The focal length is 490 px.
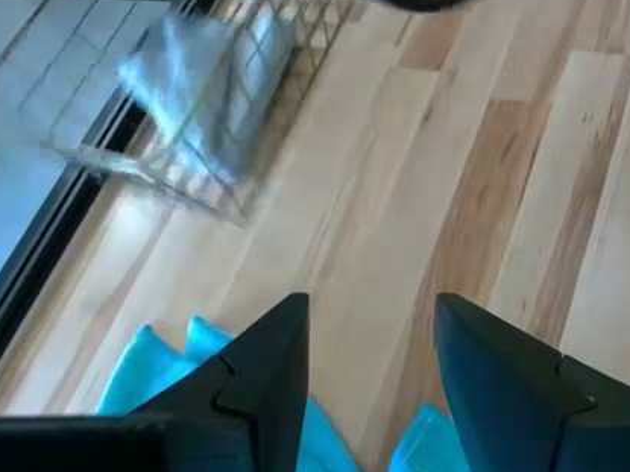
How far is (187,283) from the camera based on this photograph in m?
0.389

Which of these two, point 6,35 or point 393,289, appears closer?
point 393,289

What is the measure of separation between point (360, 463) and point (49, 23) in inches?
114.82

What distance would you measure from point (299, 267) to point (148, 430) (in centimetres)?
32.4

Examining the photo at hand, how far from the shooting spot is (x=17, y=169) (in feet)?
6.914

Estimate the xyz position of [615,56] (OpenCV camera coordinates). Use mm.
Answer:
(212, -126, 334)

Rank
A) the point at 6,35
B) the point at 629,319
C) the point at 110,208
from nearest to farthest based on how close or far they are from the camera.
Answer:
the point at 629,319
the point at 110,208
the point at 6,35

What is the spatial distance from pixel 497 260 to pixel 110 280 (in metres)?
0.310

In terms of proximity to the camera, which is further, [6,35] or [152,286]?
[6,35]

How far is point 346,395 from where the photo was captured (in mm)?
307

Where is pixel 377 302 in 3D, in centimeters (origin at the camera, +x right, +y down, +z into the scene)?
(4.2, 4.4, 32.5)

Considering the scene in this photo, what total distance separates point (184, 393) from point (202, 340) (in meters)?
0.296

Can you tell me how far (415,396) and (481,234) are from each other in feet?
0.368

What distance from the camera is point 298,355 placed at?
0.280ft

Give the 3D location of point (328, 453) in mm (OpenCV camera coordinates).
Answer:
(8, 129, 291)

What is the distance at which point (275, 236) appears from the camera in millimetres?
378

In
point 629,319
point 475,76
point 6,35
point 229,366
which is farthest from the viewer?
point 6,35

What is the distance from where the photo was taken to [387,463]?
0.282 meters

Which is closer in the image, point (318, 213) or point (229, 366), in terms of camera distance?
point (229, 366)

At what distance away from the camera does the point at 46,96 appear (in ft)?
7.437

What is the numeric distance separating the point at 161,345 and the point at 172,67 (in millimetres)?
238

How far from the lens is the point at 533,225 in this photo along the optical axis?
30.8 centimetres

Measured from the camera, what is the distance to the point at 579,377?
0.218 ft
